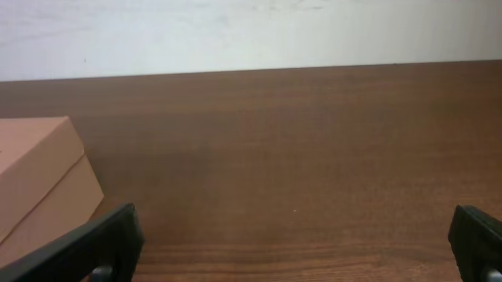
Input: How far off is the container near (26,183) from whoever took this picture?
Options: 23.9 centimetres | 13.7 centimetres
Output: 23.9 centimetres
Input: Work out how far left or right the container near (26,183) is from the claw.
Options: 20.3 centimetres right | 20.3 centimetres left
Output: 20.3 centimetres left
